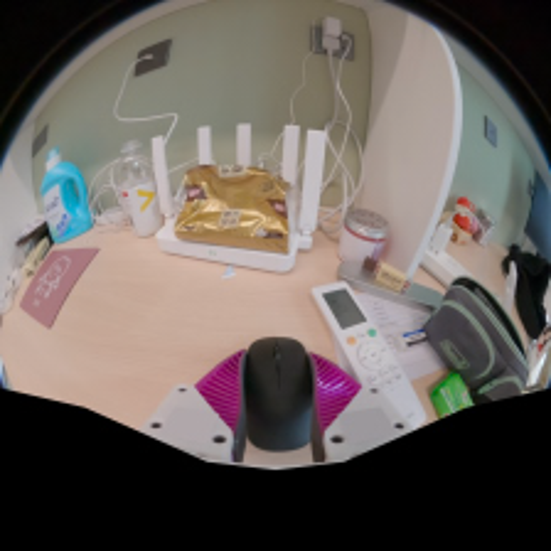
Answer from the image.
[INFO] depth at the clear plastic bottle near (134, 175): 27.1 cm.
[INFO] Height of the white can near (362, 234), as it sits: 7.3 cm.
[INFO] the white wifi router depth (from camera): 27.3 cm.
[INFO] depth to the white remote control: 17.7 cm.
